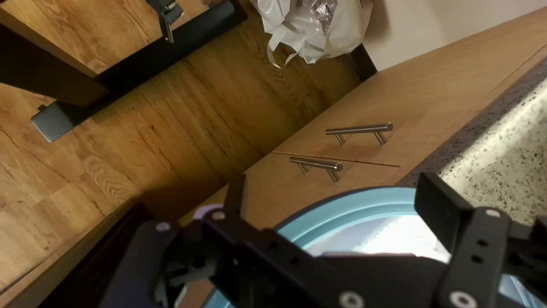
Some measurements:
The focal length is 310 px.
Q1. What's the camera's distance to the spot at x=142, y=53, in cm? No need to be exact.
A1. 93cm.

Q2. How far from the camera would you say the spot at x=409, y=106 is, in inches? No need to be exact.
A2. 20in.

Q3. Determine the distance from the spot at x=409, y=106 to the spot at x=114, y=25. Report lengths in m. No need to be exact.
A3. 0.92m.

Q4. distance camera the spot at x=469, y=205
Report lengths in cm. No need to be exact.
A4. 13cm.

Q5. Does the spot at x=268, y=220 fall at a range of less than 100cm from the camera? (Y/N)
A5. Y.

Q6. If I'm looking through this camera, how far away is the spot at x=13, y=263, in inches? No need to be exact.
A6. 37in.

